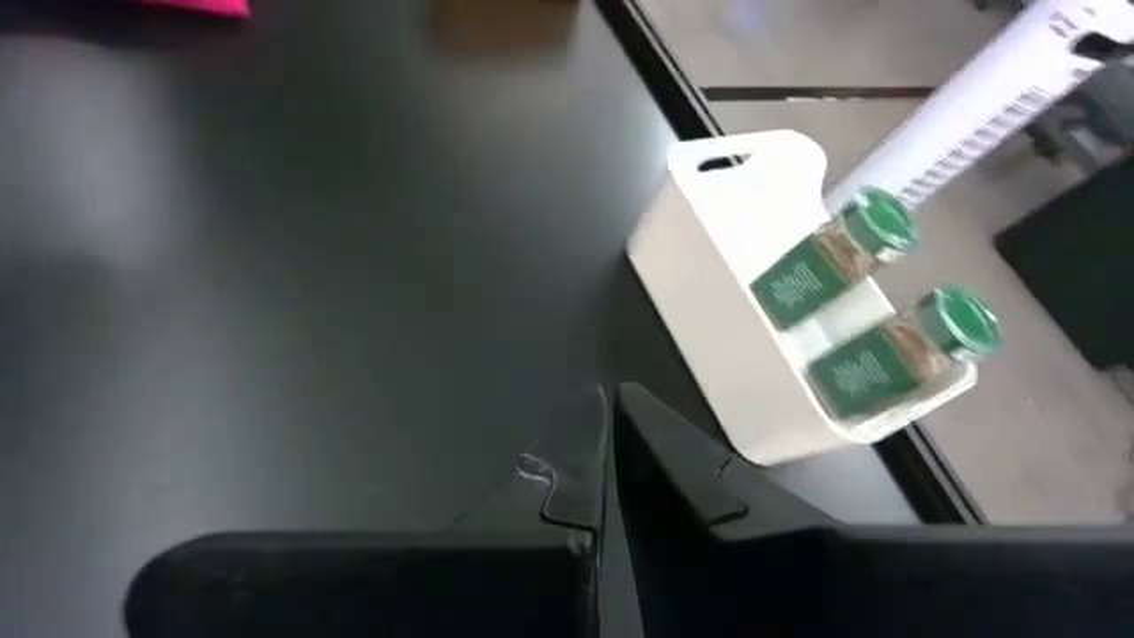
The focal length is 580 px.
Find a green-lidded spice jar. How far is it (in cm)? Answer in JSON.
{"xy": [869, 236], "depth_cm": 32.7}
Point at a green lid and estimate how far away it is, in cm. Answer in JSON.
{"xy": [959, 321], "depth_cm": 30.8}
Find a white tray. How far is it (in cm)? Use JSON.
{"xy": [734, 213], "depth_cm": 44.5}
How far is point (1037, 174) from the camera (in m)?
2.67
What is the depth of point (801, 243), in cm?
36.4
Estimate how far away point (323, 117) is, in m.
0.37
